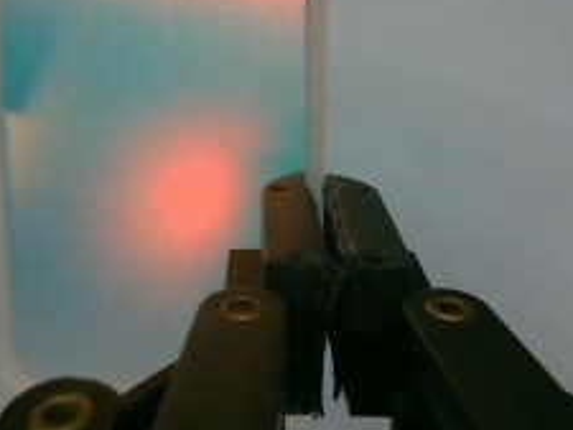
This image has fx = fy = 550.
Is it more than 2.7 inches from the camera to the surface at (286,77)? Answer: Yep
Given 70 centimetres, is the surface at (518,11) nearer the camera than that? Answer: Yep
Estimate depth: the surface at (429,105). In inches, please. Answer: Estimated at 9.8 inches.
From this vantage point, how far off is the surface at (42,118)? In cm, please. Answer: Its depth is about 9.3 centimetres.
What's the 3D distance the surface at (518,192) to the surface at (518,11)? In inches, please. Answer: My estimate is 4.2 inches.
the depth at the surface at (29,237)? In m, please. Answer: 0.097 metres or so.
